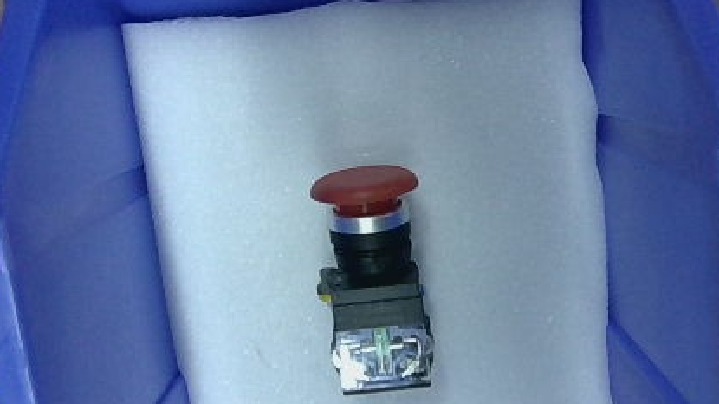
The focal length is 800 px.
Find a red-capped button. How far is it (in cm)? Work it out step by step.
Pixel: (361, 191)
Endpoints: (310, 190), (409, 190)
Size in pixels = 409 - 310 = 99 px
Actual size ≈ 3.4 cm
Distance = focal length * actual size / size in pixels = 800 * 3.4 / 99 = 27.5 cm
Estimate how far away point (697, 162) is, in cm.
21.3
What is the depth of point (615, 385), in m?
0.31
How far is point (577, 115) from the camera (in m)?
0.30
